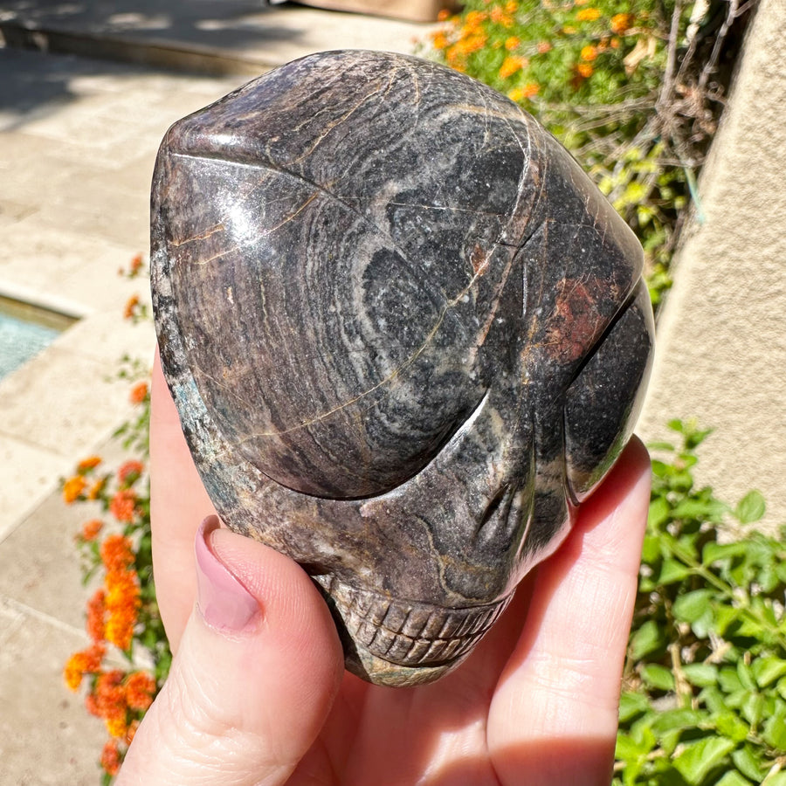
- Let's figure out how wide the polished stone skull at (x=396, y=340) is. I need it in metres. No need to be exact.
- approx. 0.06 metres
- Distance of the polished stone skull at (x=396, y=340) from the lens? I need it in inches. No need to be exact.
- approx. 6 inches
